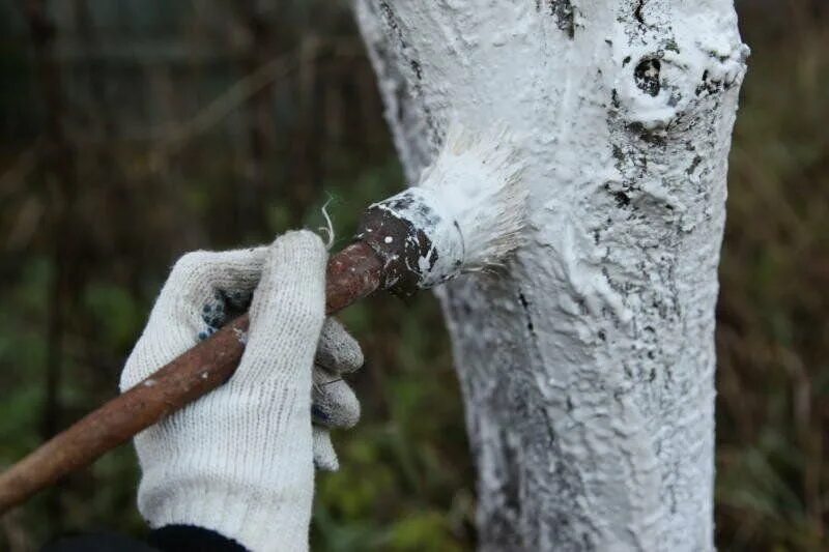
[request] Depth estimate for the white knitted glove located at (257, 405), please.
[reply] 67.8 centimetres or so.
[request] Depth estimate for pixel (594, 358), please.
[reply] 78.0 centimetres or so.
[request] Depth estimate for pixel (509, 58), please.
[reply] 72.5 centimetres or so.
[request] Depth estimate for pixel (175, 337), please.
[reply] 70.3 centimetres or so.
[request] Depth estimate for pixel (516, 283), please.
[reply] 77.6 centimetres or so.
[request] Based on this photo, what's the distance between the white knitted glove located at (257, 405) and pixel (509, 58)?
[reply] I'd say 22.6 centimetres.
